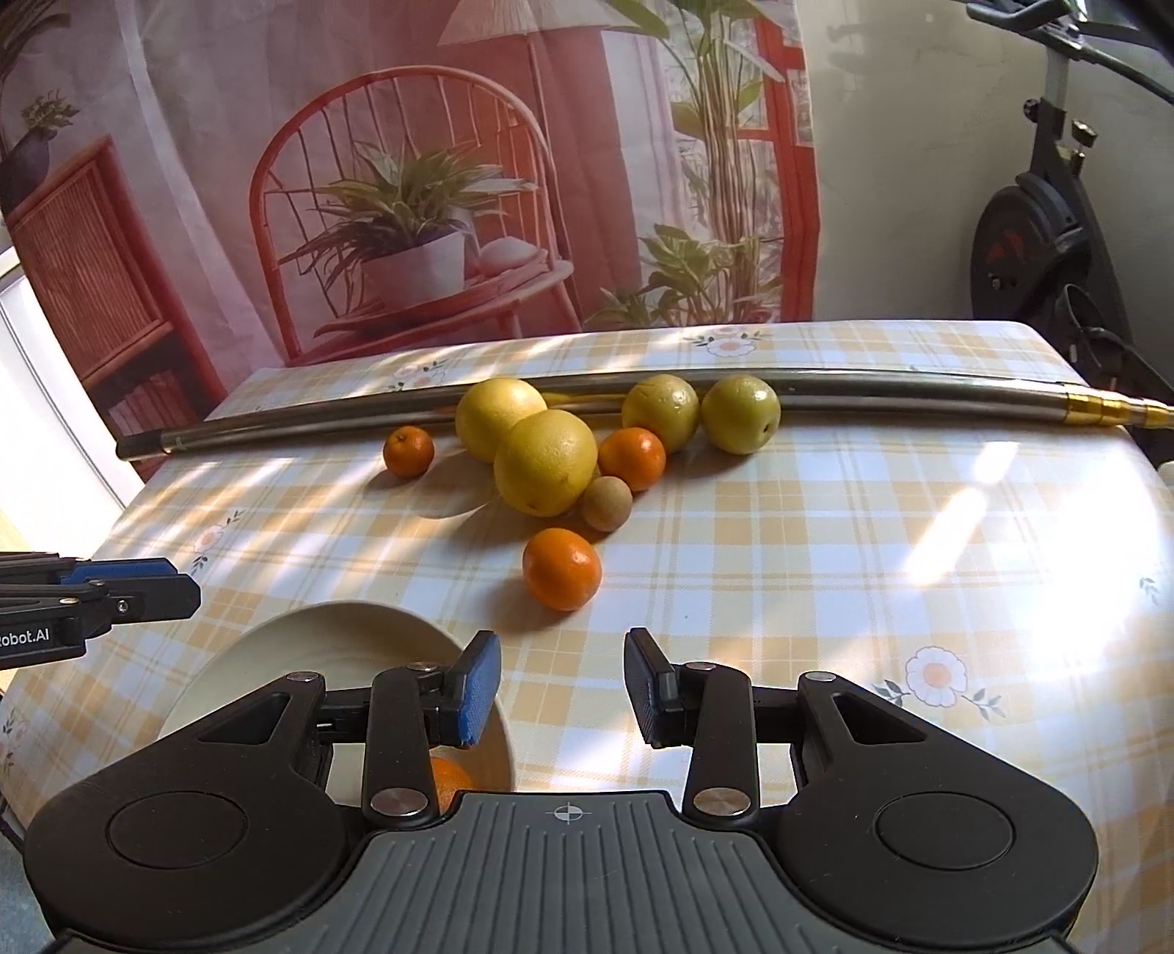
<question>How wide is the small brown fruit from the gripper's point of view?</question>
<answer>0.030 metres</answer>
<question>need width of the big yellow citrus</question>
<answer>0.051 metres</answer>
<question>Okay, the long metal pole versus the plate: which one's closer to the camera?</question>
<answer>the plate</answer>
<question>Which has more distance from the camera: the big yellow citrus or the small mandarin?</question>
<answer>the small mandarin</answer>
